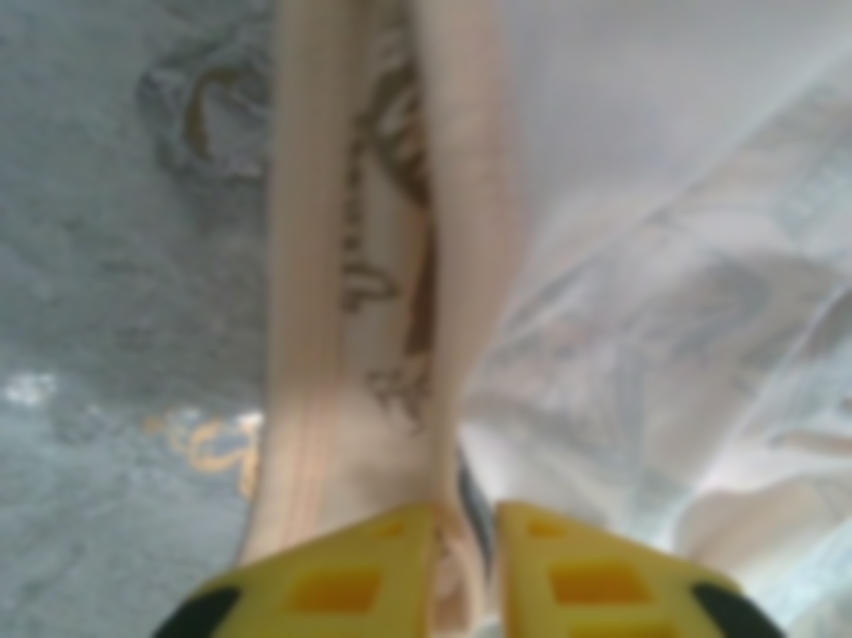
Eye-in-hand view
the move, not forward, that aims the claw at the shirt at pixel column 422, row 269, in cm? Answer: left by 0.8cm; up by 3.6cm
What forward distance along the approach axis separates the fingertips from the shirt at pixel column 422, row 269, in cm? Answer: ~2.9cm
